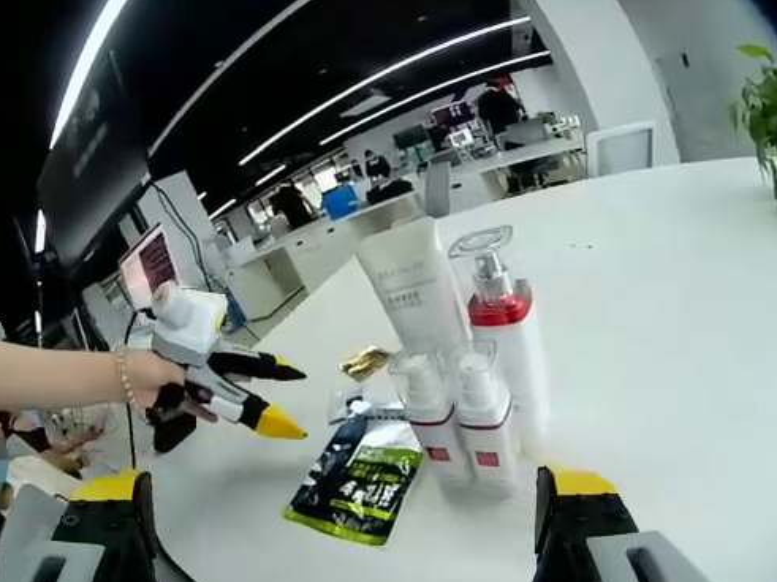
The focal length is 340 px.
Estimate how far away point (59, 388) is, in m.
0.251
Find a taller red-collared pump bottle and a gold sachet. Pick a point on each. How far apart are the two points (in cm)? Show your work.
Taller red-collared pump bottle: pixel (507, 334), depth: about 18.1 cm
Gold sachet: pixel (367, 362), depth: about 46.8 cm
Offset across the image: about 7.7 cm
Depth offset = 46.8 - 18.1 = 28.7 cm
Straight-line distance = sqrt(offset across the image^2 + depth offset^2) = sqrt(7.7^2 + 28.7^2) = 29.7 cm
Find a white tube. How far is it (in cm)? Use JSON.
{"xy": [415, 287], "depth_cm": 21.1}
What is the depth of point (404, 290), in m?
0.215
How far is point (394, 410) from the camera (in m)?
0.344
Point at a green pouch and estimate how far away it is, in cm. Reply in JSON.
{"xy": [361, 481], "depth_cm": 27.6}
